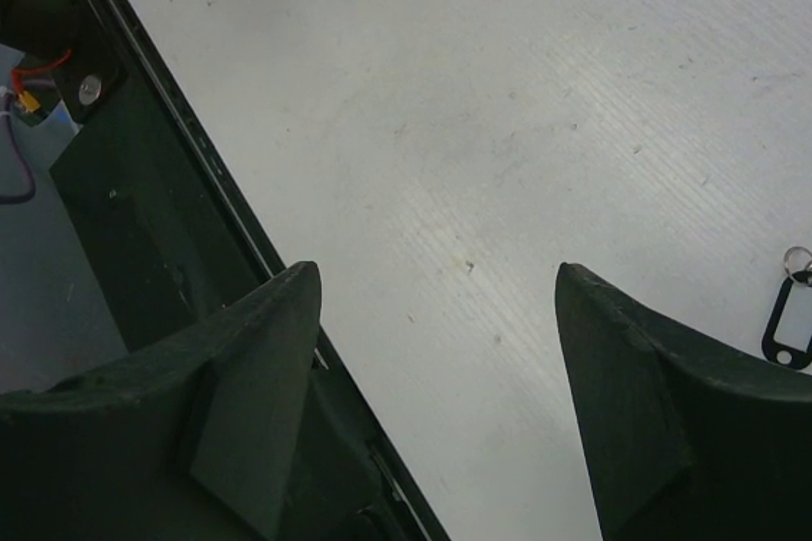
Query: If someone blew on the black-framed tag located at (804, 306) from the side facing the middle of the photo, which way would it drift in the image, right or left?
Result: Right.
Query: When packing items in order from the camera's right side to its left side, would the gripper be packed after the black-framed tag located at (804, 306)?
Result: Yes.
